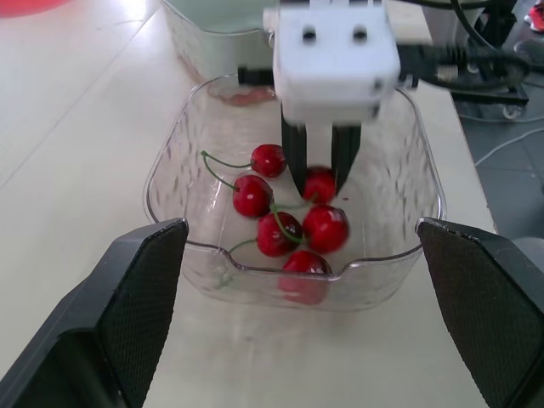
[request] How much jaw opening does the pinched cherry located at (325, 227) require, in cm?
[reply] 3
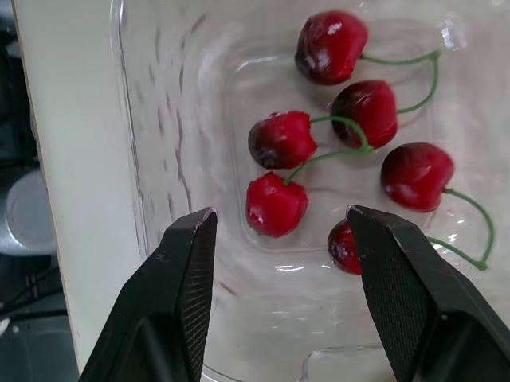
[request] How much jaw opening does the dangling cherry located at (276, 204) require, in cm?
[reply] 3
